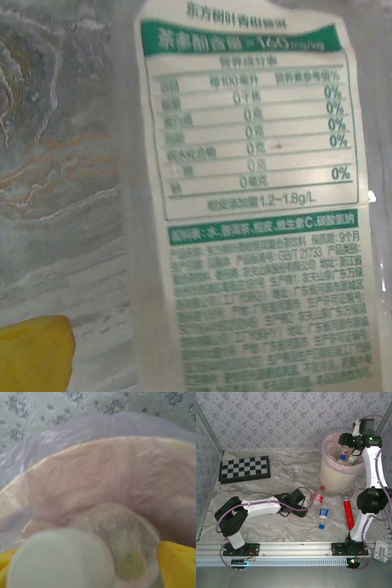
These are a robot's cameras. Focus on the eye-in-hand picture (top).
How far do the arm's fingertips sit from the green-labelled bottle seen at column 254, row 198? The green-labelled bottle seen at column 254, row 198 is 3.8 centimetres away.
